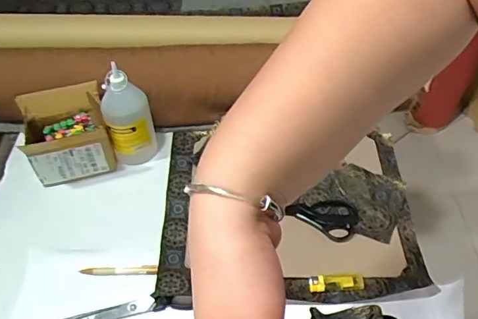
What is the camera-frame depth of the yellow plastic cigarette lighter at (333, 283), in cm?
67.3
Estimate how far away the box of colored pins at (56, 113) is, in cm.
79.7
